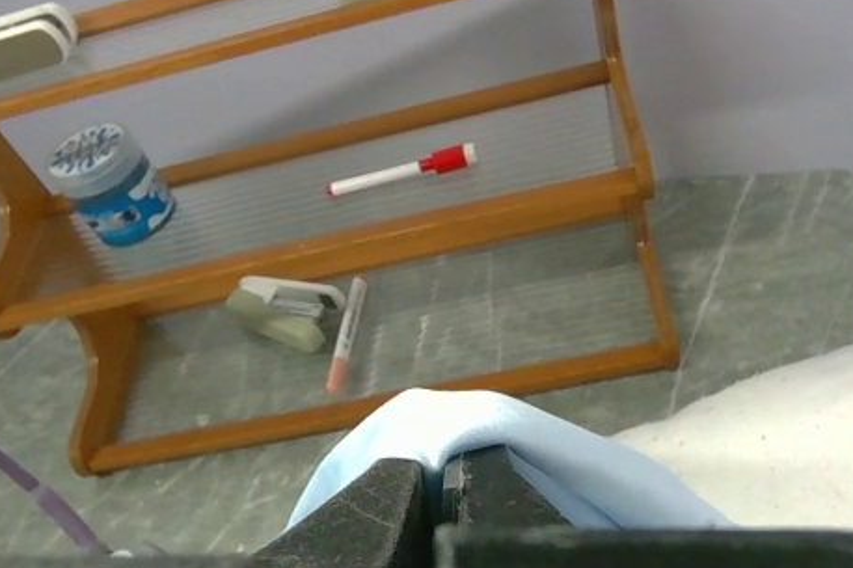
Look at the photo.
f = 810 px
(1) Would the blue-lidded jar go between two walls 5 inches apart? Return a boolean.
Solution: True
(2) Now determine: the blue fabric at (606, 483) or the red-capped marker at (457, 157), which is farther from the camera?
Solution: The red-capped marker.
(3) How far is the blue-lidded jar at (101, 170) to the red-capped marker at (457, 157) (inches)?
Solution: About 9.9 inches.
